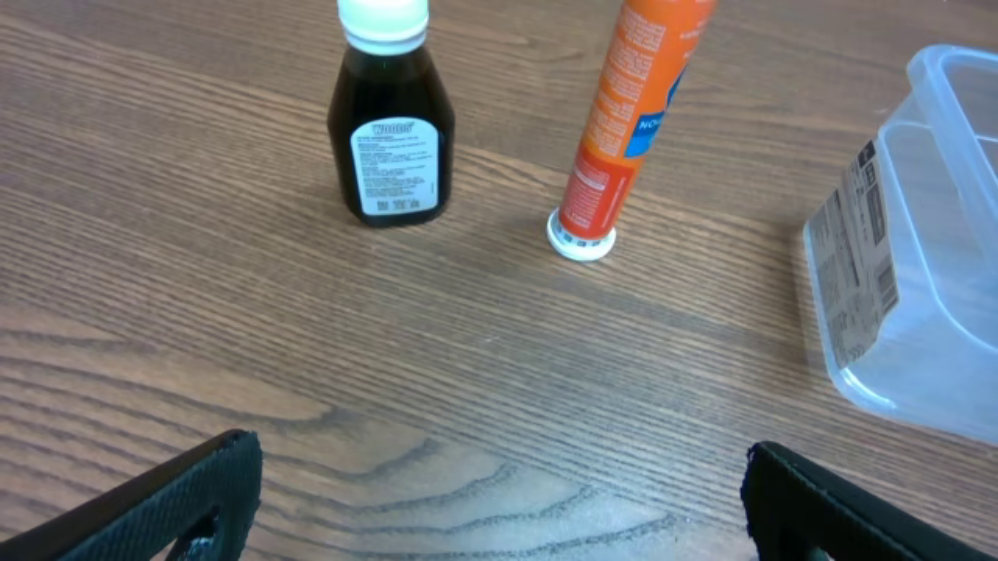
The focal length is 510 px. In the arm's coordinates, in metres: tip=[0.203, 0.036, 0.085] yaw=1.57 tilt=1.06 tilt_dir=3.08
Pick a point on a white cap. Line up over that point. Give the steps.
White cap: at (385, 24)
Where the gripper would land: (463, 536)
Offset right in the image ≈ -0.039 m
Offset up in the image ≈ 0.138 m
Image right, in the arm's axes = (cos(yaw), sin(yaw)) = (cos(1.57), sin(1.57)) = (0.001, 1.000)
Image up, in the arm's axes = (-sin(yaw), cos(yaw)) = (-1.000, 0.001)
Move = offset right × image right + offset up × image up = -0.039 × (0.001, 1.000) + 0.138 × (-1.000, 0.001) = (-0.138, -0.039) m
New position = tip + move = (0.203, 0.036) + (-0.138, -0.039) = (0.065, -0.003) m
Distance to move = √((-0.138)² + (-0.039)²) = 0.143 m
Lined up before moving (within 0.02 m)? 0.143 ≥ 0.02, so no
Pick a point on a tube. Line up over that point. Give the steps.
Tube: at (660, 24)
Where the gripper would land: (463, 536)
Offset right in the image ≈ 0.046 m
Offset up in the image ≈ 0.125 m
Image right, in the arm's axes = (cos(yaw), sin(yaw)) = (cos(1.57), sin(1.57)) = (0.001, 1.000)
Image up, in the arm's axes = (-sin(yaw), cos(yaw)) = (-1.000, 0.001)
Move = offset right × image right + offset up × image up = 0.046 × (0.001, 1.000) + 0.125 × (-1.000, 0.001) = (-0.125, 0.046) m
New position = tip + move = (0.203, 0.036) + (-0.125, 0.046) = (0.078, 0.082) m
Distance to move = √((-0.125)² + 0.046²) = 0.133 m
Lined up before moving (within 0.02 m)? 0.133 ≥ 0.02, so no
